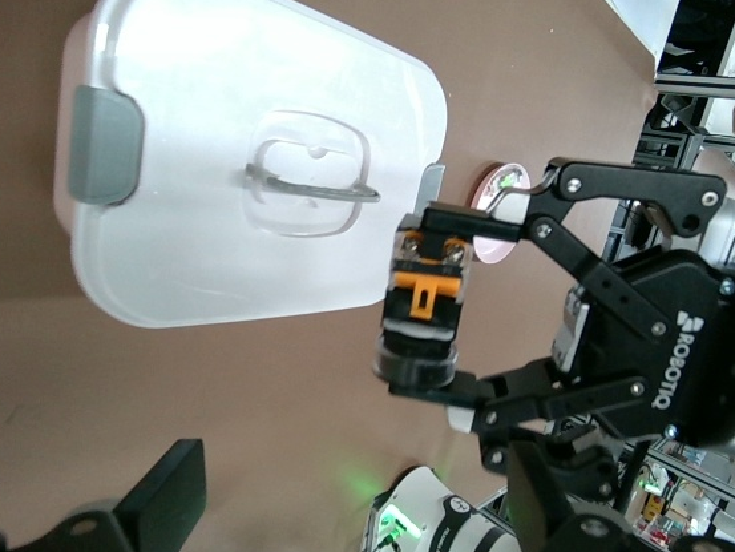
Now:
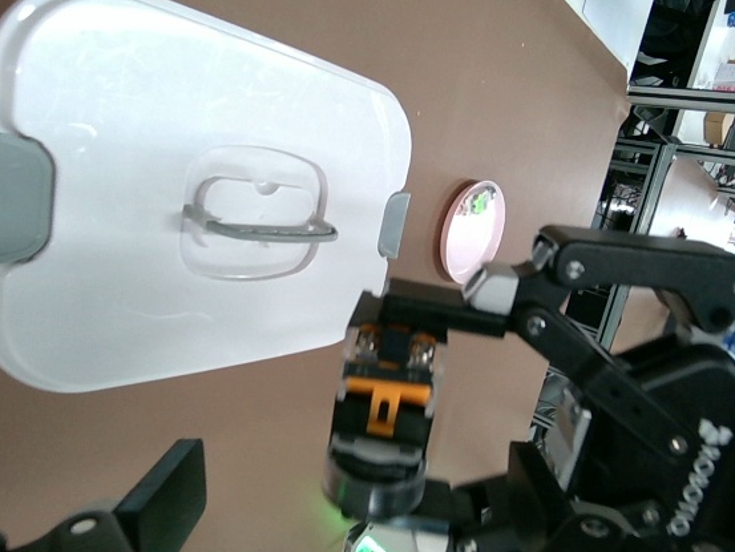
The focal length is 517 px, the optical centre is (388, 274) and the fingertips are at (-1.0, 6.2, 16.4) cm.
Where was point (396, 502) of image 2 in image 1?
[432, 376]
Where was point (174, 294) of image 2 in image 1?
[237, 245]
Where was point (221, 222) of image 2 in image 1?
[279, 179]
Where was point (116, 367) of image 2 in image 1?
[187, 307]
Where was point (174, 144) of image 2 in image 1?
[241, 107]
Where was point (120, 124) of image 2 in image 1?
[198, 87]
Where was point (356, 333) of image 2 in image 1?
[403, 238]
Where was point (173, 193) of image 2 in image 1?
[238, 152]
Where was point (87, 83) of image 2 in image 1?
[174, 48]
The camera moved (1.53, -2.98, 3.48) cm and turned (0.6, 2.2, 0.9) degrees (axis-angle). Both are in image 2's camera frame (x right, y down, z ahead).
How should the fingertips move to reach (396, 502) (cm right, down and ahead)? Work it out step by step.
Match in image 1: (432, 376)
Lens distortion: small
Corrected for the turn = (432, 376) rotated by (-0.6, -2.2, -0.9) degrees = (414, 381)
Disparity in y = 381 - 502 = -121 px
Pixels from centre = 381 - 274 = 107 px
Depth = (focal length * move down - pixels from centre * move ahead) / disparity = (517 * (-2.98) - 107 * 3.48) / (-121) = (-1540.66 - 372.36) / (-121) = -1913.02 / (-121) = 15.8 cm
Right of the camera = (x - centre x) * depth / focal length = (396 - 388) * 15.8 / 517 = 0.2 cm
Down from the camera = (y - centre y) * depth / focal length = (502 - 274) * 15.8 / 517 = 7.0 cm
From the fingertips = (right, down, depth) - fingertips = (0.2, 7.0, 15.8) - (-1.0, 6.2, 16.4) = (1.2, 0.8, -0.6) cm
Would the fingertips close on that exact spot? yes
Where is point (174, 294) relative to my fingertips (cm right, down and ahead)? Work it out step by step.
Match in image 1: (237, 245)
Lens distortion: small
Corrected for the turn = (237, 245) rotated by (-0.6, -2.2, -0.9) degrees = (215, 253)
Disparity in x = 215 - 174 = 41 px
Pixels from centre = 215 - 388 = -173 px
Depth = (focal length * move right - pixels from centre * move ahead) / disparity = (517 * 1.53 - (-173) * 3.48) / 41 = (791.01 - (-602.04)) / 41 = 1393.05 / 41 = 34.0 cm
Right of the camera = (x - centre x) * depth / focal length = (174 - 388) * 34.0 / 517 = -14.1 cm
Down from the camera = (y - centre y) * depth / focal length = (294 - 274) * 34.0 / 517 = 1.3 cm
From the fingertips = (right, down, depth) - fingertips = (-14.1, 1.3, 34.0) - (-1.0, 6.2, 16.4) = (-13.1, -4.9, 17.6) cm
Would the fingertips close on that exact spot? no
